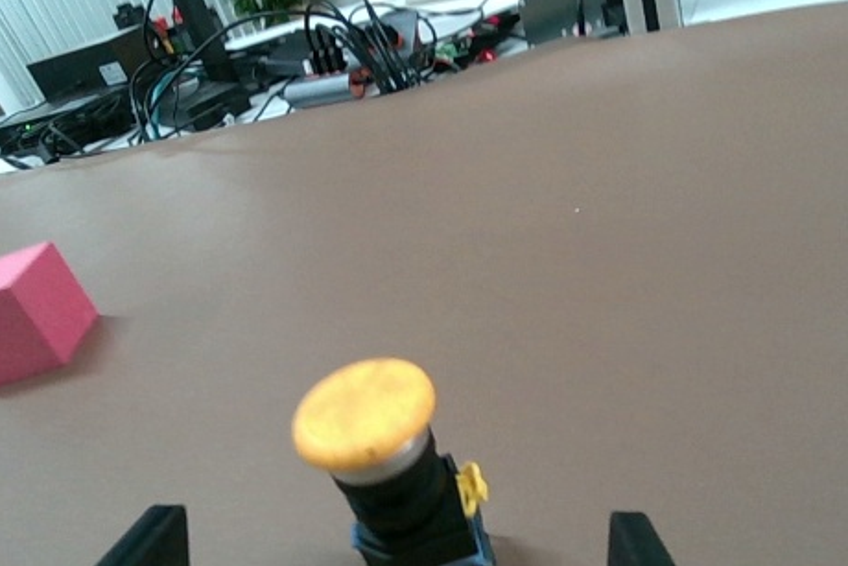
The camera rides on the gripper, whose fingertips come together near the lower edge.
If I'm looking through this camera, how far away is the button at 393,495 (centimeters)? Leave out the unit. 18.2
How far laterally do the gripper fingers have to travel to be aligned with the button at 393,495 (centimeters)? Leave out the unit. Positive means right. -0.3
